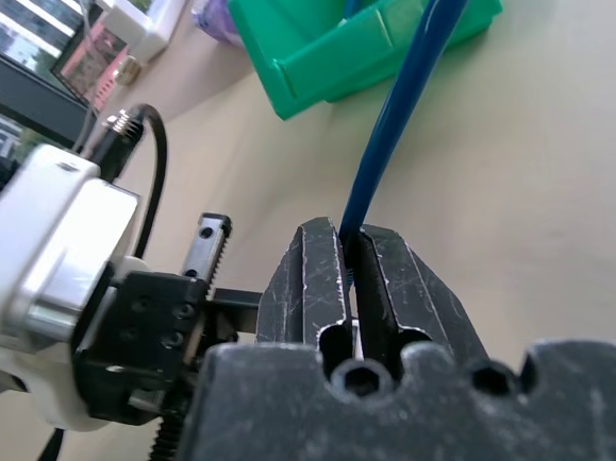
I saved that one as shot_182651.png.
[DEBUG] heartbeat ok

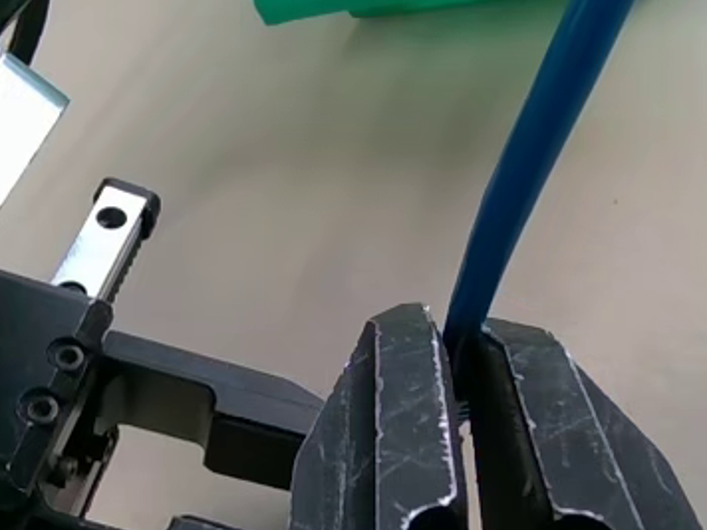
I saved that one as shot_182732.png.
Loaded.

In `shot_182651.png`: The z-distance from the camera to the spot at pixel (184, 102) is 0.44 metres.
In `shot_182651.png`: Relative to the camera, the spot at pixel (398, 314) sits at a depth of 0.07 metres.
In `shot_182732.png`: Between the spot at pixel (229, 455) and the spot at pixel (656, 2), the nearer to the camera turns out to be the spot at pixel (229, 455).
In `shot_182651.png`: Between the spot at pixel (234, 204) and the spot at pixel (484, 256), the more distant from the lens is the spot at pixel (234, 204).
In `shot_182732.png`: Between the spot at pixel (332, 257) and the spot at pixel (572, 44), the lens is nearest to the spot at pixel (572, 44).
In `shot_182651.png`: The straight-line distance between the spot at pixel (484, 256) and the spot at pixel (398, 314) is 0.09 metres.
